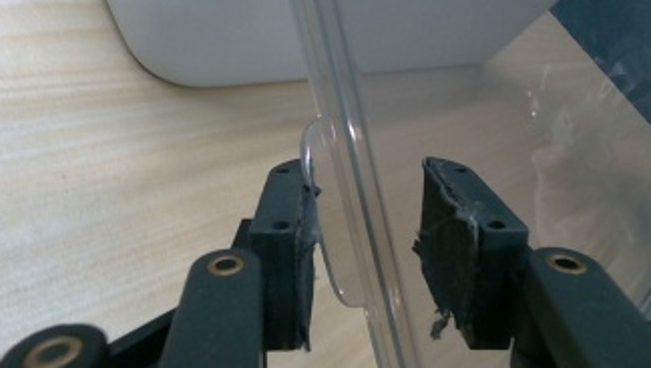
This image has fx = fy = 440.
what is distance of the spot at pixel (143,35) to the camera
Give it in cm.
About 17.5cm.
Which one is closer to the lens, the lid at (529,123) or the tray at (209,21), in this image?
The tray, it seems.
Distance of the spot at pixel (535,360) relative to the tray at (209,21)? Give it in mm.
149mm
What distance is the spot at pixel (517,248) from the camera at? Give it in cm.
Estimated at 7.4cm.
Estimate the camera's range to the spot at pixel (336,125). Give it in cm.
It's about 9.3cm away.
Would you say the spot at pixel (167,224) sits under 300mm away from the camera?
Yes.
